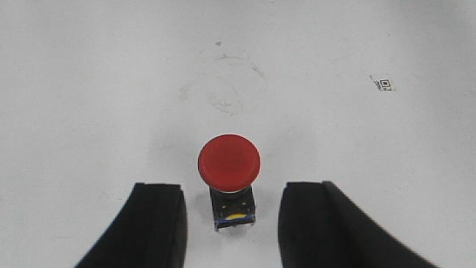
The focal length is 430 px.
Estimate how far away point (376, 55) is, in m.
0.416
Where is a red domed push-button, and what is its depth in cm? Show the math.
Position in the image: (228, 160)
Edge pixels: (198, 163), (259, 163)
Span in pixels = 259 - 198 = 61 px
Physical span: about 3.7 cm
Depth = focal length * physical span / span in pixels = 430 * 3.7 / 61 = 26.1 cm
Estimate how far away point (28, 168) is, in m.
0.347
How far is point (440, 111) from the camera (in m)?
0.379
